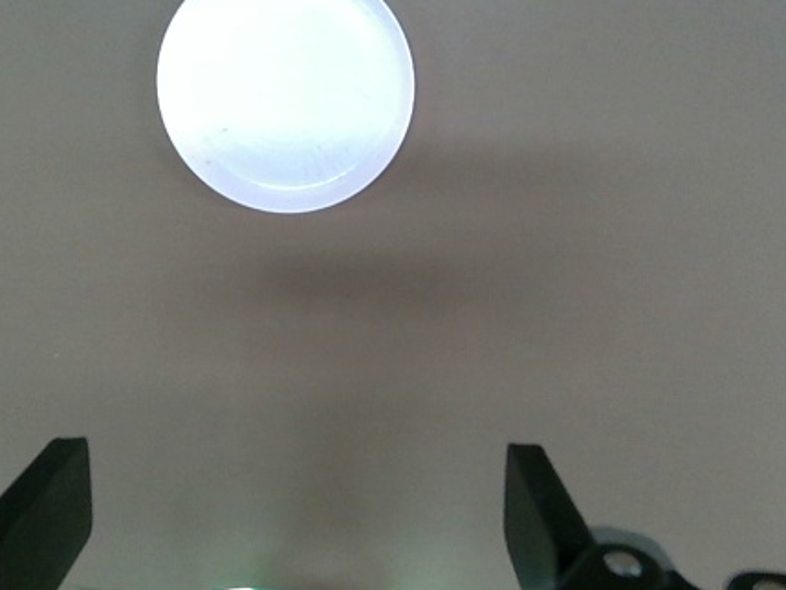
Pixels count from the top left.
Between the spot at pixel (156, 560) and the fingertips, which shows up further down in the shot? the spot at pixel (156, 560)
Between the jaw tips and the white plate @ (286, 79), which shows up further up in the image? the white plate @ (286, 79)
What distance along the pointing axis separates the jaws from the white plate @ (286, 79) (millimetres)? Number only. 371
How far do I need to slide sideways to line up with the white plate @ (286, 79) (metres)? left 0.033
